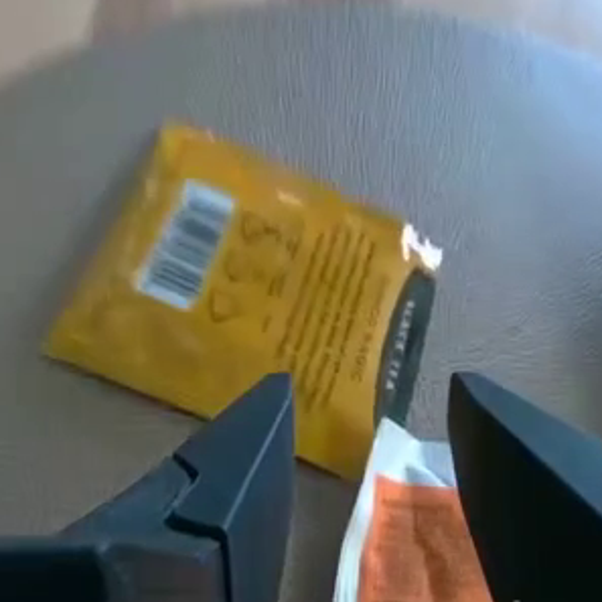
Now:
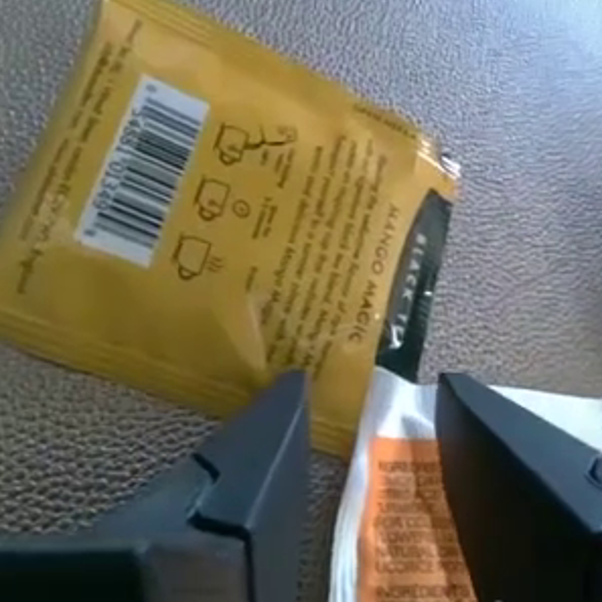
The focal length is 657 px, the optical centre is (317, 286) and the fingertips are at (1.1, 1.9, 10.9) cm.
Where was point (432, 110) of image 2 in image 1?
[422, 204]
